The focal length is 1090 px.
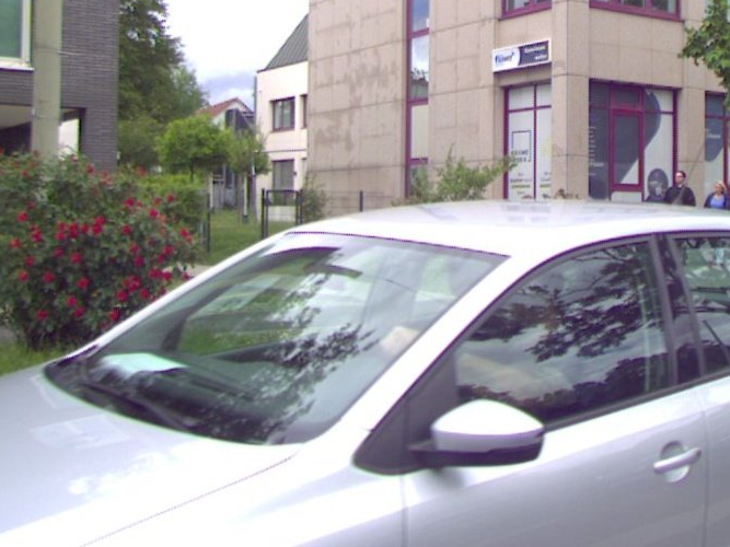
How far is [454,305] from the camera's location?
13.7ft

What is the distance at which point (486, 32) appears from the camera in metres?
25.4

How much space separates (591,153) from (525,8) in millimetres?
3661

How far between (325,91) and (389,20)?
389cm

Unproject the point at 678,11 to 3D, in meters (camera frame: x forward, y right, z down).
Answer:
(24.82, 7.44, -5.95)

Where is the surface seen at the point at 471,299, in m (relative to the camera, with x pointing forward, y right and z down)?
(4.18, 0.42, 0.10)

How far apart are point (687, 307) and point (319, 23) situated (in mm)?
29440

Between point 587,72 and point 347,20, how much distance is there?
10104 millimetres

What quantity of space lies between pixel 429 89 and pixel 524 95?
334 cm

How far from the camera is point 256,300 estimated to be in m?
3.69

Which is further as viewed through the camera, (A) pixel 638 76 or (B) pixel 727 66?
(A) pixel 638 76

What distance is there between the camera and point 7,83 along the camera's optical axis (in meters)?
17.1

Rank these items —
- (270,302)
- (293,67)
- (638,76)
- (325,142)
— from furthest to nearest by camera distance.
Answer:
1. (293,67)
2. (325,142)
3. (638,76)
4. (270,302)

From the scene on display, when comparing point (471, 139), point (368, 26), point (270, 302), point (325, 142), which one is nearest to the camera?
point (270, 302)

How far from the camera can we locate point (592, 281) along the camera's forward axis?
3316 mm

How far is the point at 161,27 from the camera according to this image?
199ft

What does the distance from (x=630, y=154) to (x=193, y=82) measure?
174ft

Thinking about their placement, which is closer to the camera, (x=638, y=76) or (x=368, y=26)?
(x=638, y=76)

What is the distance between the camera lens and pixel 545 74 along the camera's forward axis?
23.9 metres

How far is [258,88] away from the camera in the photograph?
203ft

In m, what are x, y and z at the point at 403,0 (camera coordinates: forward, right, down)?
(28.51, 1.07, -7.00)

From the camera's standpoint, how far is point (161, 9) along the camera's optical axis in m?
58.8

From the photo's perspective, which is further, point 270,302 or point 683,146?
point 683,146
